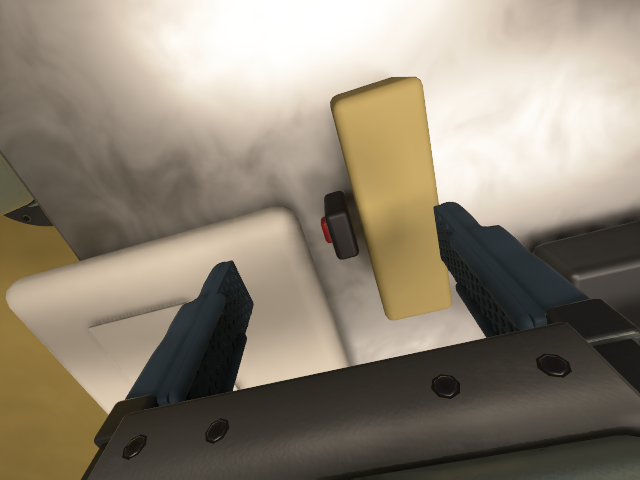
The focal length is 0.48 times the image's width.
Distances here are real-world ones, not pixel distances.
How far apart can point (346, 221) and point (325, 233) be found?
0.02 meters

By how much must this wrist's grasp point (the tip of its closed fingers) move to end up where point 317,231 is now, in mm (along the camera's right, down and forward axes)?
(-10, -16, 117)

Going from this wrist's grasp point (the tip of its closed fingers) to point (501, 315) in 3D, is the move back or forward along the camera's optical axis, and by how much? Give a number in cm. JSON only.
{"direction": "back", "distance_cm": 6.1}

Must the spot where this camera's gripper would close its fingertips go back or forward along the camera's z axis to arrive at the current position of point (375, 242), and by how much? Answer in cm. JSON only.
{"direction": "forward", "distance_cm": 5.4}

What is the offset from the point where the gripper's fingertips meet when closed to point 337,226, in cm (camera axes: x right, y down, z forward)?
(0.3, -1.8, 5.1)

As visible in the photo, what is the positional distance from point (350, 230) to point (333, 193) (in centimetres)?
4.0

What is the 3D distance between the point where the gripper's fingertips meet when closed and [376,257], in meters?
0.07

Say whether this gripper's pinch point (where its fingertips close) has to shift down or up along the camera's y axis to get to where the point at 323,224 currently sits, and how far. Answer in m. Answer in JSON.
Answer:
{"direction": "up", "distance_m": 0.019}

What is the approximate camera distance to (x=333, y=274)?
29.0 cm

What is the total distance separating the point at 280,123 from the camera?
0.758ft

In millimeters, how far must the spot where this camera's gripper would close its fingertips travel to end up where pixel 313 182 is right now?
113

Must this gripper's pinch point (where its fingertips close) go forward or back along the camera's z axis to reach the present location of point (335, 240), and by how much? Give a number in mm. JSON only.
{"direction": "forward", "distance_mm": 56}

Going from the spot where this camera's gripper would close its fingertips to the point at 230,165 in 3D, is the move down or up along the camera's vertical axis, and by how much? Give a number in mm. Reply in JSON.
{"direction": "up", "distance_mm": 66}

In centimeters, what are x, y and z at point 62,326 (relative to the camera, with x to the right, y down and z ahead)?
(-21.8, 7.3, 27.1)

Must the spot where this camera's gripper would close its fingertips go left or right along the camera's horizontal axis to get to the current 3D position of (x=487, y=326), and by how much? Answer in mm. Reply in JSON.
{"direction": "right", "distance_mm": 47}

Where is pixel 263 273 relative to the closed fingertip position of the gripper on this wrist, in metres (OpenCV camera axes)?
(-0.052, 0.017, 0.094)

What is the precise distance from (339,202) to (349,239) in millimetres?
26

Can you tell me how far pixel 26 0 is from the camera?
19.8 centimetres

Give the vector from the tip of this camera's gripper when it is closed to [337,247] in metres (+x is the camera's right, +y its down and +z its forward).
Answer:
(0.004, -0.004, 0.059)

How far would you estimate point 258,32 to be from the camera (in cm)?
20.6
